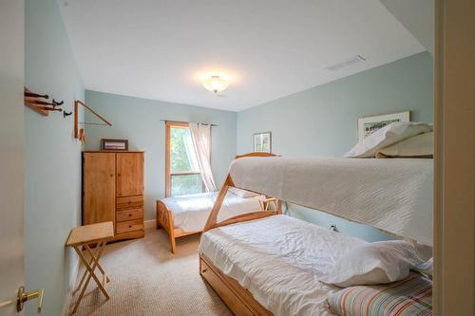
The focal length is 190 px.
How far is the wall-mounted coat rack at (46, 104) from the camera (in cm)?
100.0
